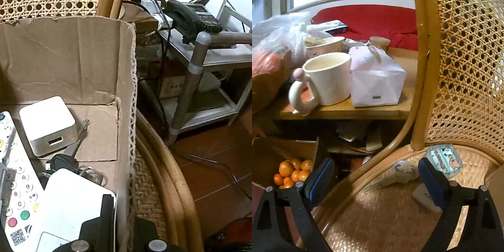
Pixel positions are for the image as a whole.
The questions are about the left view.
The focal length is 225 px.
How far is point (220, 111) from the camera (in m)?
0.78
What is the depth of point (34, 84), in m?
0.23
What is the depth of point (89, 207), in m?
0.15
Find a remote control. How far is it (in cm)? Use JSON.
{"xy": [19, 186], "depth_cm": 16.4}
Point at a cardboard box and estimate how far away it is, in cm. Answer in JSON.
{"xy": [59, 55], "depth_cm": 20.4}
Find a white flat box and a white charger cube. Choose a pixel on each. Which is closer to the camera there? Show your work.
White flat box: pixel (66, 212), depth ≈ 13.9 cm
White charger cube: pixel (48, 124), depth ≈ 19.5 cm
Compare the depths: 13.9 < 19.5
Closer: white flat box
